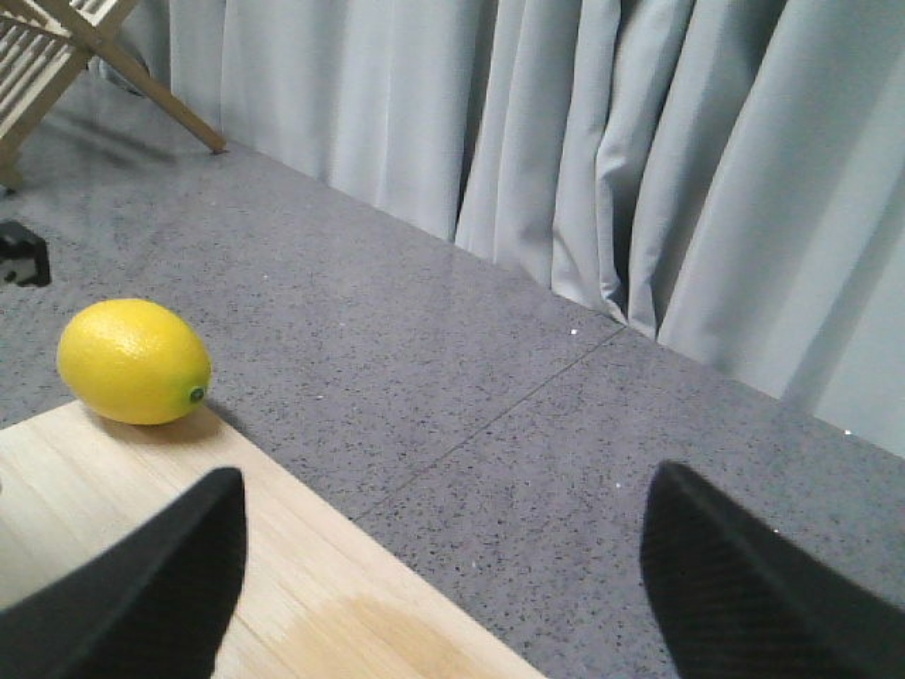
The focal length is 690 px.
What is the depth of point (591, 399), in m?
0.507
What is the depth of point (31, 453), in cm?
36.0
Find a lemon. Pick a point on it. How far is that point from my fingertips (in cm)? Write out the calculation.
Where the fingertips would meet: pixel (461, 513), depth ≈ 11.7 cm
Lemon: pixel (130, 357), depth ≈ 35.2 cm
Ahead = object depth - fingertip depth = 35.2 - 11.7 = 23.5 cm
Right of the fingertips ≈ -16.5 cm
Down from the fingertips ≈ -1.6 cm
Total distance = √(ahead² + right² + down²) = √(23.5² + (-16.5)² + (-1.6)²) = 28.8 cm
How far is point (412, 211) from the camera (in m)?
0.732
